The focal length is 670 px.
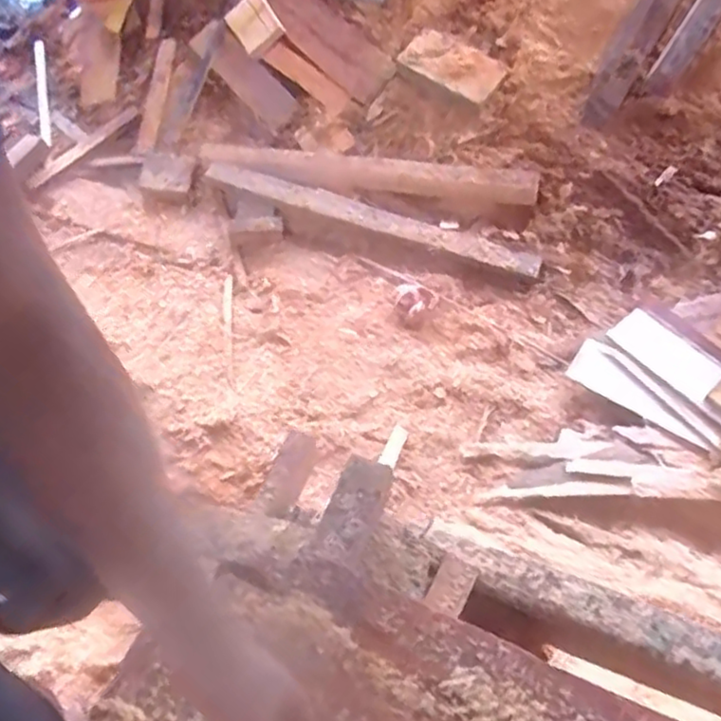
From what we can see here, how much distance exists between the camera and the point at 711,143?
146.0 centimetres

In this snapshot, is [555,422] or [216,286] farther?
[216,286]

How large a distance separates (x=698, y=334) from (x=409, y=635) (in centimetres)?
104.4

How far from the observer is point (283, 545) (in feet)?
2.312

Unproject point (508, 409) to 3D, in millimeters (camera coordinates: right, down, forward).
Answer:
(288, 95, 1304)

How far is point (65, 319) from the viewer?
0.356 m

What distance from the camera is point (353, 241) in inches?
62.68

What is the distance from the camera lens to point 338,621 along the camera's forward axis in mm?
581

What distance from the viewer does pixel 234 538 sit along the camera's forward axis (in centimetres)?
71.4

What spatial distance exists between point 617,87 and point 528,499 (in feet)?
3.177

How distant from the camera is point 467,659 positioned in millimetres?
564

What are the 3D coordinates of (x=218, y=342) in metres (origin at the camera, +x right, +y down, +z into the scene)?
(-0.309, -0.040, 1.456)

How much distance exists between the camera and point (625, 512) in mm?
1182

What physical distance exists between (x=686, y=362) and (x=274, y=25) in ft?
4.487

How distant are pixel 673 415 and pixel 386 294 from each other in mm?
643

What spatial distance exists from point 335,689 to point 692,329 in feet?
3.646

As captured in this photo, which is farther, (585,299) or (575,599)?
(585,299)

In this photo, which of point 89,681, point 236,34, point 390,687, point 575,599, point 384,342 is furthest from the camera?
point 236,34

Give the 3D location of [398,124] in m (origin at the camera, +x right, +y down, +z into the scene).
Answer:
(0.095, -0.581, 1.647)

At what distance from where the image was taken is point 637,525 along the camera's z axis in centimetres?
117.0

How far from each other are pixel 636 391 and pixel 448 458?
0.382 metres

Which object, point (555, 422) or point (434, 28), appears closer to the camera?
point (555, 422)

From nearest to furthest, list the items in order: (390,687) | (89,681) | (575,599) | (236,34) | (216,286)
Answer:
(390,687)
(575,599)
(89,681)
(216,286)
(236,34)
